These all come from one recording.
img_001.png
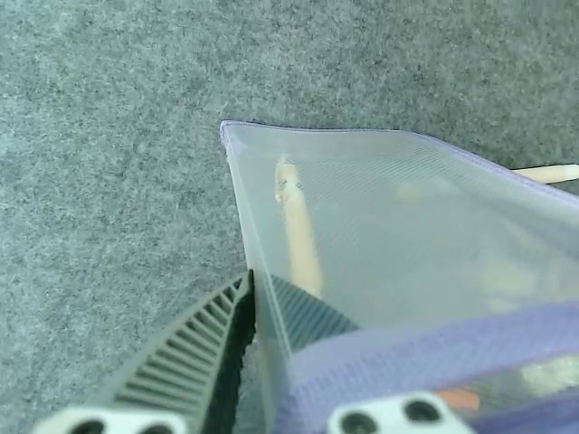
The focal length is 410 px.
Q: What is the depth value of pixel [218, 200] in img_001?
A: 10 in
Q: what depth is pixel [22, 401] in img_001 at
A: 10 in
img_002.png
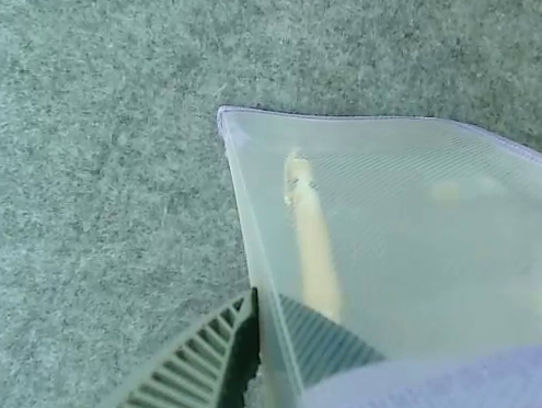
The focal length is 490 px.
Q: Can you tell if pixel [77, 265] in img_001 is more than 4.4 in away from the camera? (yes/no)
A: yes
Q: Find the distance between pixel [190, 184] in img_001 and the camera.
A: 10 in
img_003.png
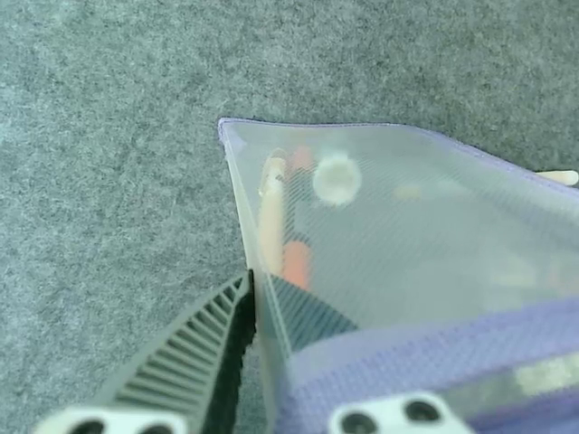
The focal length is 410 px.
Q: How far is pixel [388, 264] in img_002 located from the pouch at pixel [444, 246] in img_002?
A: 1 in
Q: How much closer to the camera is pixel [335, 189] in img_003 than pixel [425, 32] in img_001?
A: 2 in
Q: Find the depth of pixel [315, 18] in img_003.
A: 10 in
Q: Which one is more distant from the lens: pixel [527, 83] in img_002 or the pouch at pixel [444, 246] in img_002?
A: pixel [527, 83] in img_002
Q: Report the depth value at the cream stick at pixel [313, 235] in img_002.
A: 7 in
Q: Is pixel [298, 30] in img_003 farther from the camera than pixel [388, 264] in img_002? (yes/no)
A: yes
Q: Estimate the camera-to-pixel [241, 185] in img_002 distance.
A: 9 in
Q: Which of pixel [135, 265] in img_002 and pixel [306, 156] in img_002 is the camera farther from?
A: pixel [135, 265] in img_002
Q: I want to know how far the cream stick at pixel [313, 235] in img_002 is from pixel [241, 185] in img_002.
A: 3 in
